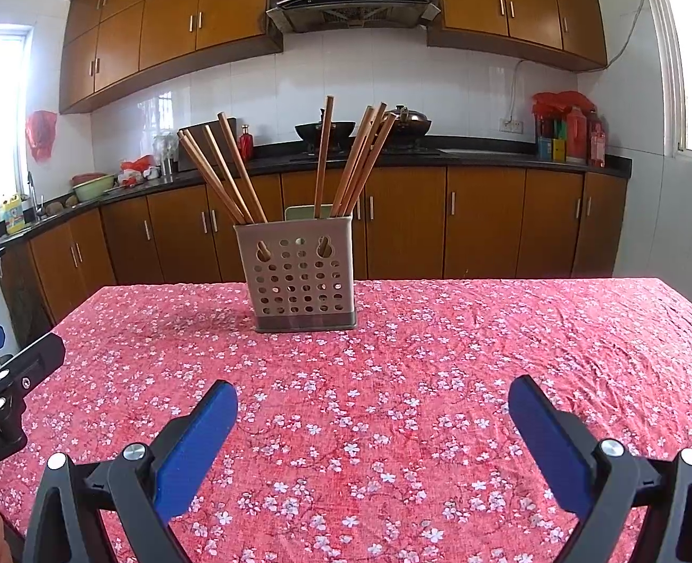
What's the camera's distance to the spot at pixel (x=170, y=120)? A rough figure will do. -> Roughly 72 inches from the viewpoint.
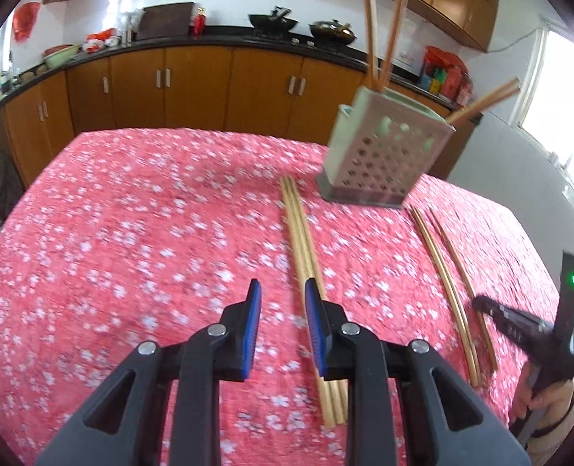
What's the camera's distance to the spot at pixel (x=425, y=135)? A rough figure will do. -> Roughly 8 inches from the viewpoint.
